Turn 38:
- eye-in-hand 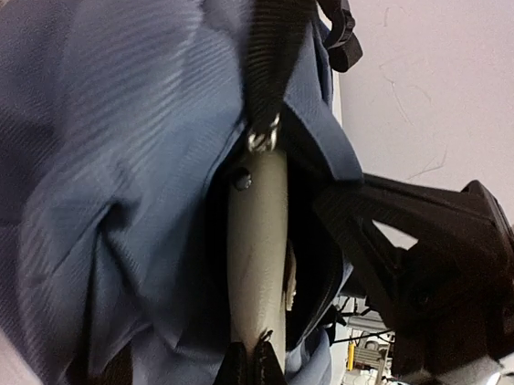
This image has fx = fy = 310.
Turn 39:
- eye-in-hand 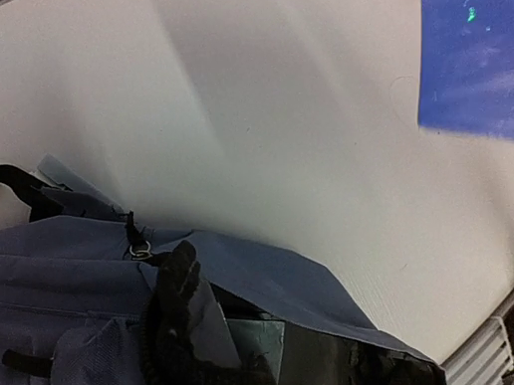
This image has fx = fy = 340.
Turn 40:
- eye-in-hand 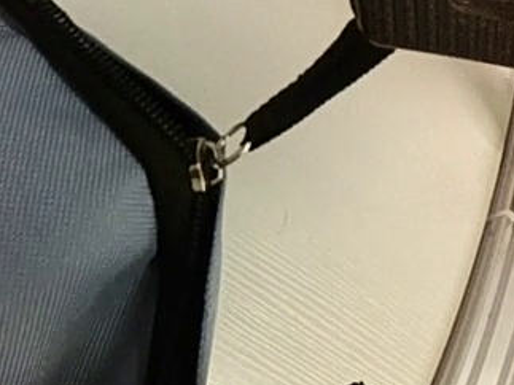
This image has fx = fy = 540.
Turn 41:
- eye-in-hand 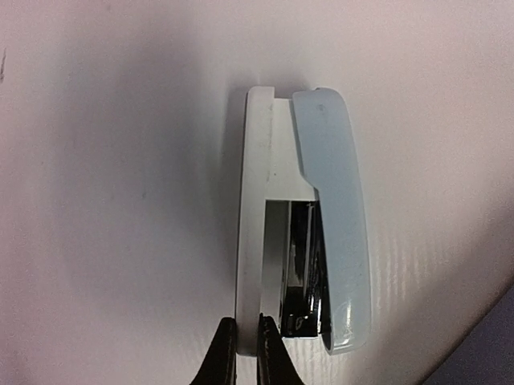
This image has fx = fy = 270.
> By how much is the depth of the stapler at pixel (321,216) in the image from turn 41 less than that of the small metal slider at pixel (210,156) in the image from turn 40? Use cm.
2.6
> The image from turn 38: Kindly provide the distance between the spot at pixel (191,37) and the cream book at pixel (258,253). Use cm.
6.7
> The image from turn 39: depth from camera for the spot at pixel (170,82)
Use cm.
36.8
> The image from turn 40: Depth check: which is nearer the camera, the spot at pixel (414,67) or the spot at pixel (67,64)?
spot at pixel (67,64)
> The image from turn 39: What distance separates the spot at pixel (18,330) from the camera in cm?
18.9
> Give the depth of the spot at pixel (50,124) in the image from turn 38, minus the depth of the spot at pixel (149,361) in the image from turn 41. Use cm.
-5.1
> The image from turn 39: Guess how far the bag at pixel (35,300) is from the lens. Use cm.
20.2
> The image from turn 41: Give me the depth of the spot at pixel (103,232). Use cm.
11.8
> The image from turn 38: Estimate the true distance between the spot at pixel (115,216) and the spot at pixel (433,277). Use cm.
12.3
